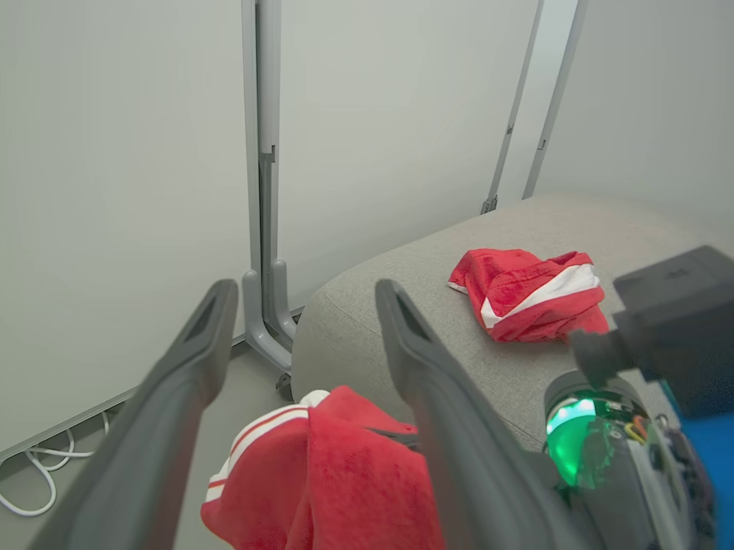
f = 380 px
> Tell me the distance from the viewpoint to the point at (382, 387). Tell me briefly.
Close to 47.2cm.
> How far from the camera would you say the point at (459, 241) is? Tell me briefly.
Around 72.6cm.
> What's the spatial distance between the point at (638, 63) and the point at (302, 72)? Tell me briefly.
Best guess: 100.7cm.
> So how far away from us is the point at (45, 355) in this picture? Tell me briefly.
52.2cm.
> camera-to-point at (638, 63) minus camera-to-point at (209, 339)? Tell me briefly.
It's 102.6cm farther away.
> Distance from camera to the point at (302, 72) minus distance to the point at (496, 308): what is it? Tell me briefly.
22.0cm, approximately.
